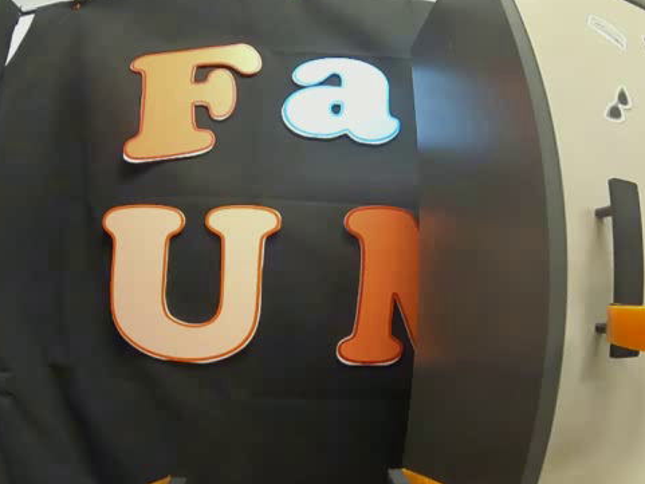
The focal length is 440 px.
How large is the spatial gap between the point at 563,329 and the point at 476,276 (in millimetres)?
146

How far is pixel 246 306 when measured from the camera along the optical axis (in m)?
0.68

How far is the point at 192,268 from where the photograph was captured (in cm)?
69.9

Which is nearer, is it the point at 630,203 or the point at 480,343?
the point at 630,203

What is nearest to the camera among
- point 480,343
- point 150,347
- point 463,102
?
point 480,343

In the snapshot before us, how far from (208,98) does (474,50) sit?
0.53 meters

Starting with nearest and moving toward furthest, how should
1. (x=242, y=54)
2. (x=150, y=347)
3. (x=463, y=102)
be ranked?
(x=463, y=102) → (x=150, y=347) → (x=242, y=54)

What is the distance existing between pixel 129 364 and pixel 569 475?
2.271 ft

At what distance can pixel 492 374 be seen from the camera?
361mm

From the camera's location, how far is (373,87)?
2.766 ft

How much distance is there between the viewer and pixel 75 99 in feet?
2.48

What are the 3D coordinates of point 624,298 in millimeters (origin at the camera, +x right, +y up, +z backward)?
(231, -40, -266)

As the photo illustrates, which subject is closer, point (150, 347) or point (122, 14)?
point (150, 347)

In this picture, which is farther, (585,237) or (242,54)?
(242,54)

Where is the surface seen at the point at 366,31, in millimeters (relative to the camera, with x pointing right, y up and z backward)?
(114, 561, -892)

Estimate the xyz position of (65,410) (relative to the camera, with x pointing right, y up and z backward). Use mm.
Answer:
(-483, -353, -643)

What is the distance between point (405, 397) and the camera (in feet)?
2.17

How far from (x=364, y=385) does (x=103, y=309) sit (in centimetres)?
48.2

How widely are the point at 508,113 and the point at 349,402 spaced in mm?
546

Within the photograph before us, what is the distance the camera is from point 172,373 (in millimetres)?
674

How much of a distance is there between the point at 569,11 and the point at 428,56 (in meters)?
0.29

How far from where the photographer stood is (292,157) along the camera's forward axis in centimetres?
76.7

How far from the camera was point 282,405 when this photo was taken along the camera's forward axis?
0.66m
